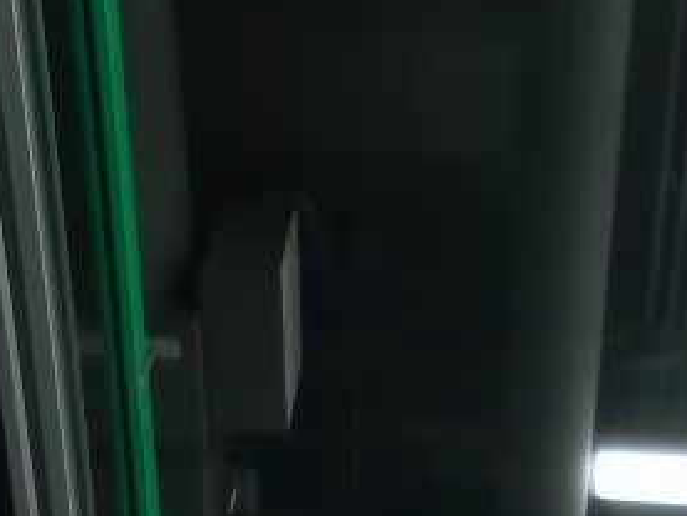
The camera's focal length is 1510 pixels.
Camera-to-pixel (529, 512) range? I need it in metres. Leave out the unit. 2.99
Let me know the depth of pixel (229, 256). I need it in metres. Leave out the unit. 2.64
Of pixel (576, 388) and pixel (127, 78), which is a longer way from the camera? pixel (576, 388)
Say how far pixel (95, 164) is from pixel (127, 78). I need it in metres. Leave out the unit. 0.17
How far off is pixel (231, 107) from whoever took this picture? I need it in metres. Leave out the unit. 2.66
